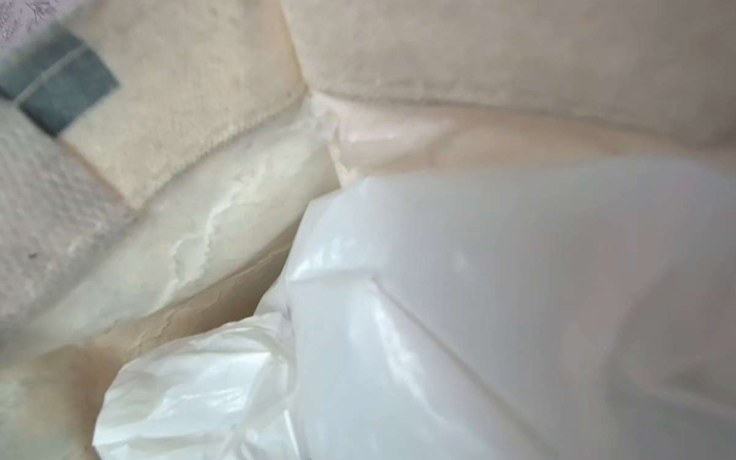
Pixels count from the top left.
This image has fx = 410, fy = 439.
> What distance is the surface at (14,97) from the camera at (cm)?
I'd say 5.8 cm.
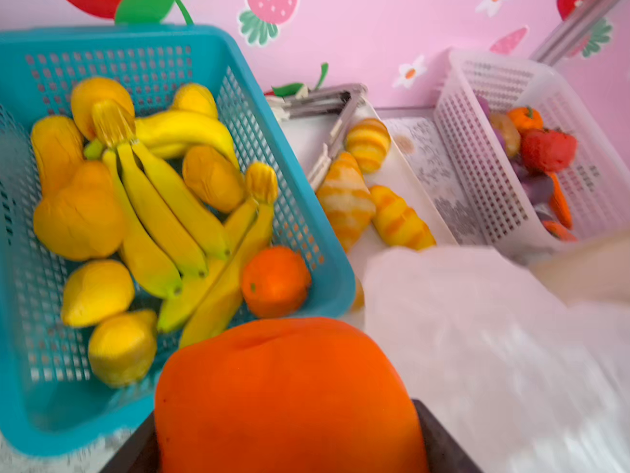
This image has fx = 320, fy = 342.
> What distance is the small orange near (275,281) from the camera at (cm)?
I'd say 29.5 cm.
